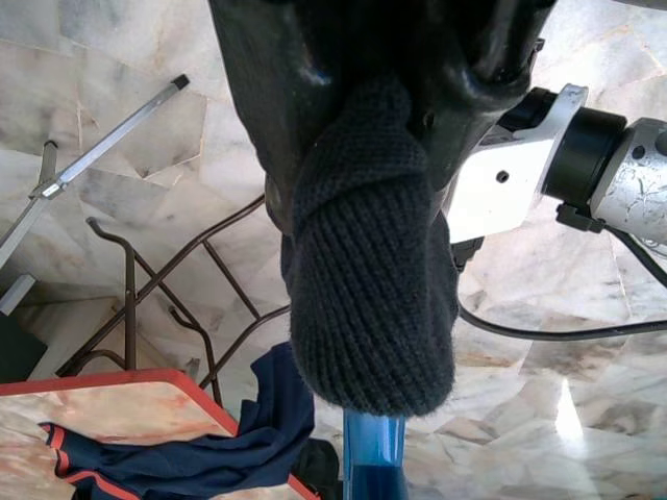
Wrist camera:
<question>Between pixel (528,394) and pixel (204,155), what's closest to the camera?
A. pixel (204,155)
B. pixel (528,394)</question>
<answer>A</answer>
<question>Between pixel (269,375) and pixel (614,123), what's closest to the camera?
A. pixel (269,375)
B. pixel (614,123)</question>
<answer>B</answer>
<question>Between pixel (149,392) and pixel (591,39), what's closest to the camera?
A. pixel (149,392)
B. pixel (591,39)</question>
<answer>A</answer>
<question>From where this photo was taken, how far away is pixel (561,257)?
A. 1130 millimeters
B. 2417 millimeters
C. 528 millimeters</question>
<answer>A</answer>
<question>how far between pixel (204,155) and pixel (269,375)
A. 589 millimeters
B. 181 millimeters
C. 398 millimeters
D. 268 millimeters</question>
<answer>A</answer>
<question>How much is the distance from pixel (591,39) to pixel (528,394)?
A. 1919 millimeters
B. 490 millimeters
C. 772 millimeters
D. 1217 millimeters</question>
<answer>D</answer>
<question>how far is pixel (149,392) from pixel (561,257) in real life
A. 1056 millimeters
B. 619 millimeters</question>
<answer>A</answer>
